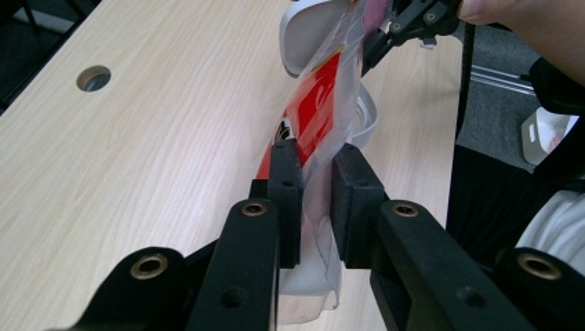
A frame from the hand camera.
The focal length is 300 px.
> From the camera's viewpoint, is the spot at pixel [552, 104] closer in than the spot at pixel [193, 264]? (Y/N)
N.
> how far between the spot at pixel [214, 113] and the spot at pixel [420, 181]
282 mm
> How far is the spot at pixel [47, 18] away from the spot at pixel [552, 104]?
Straight line: 1810 mm.
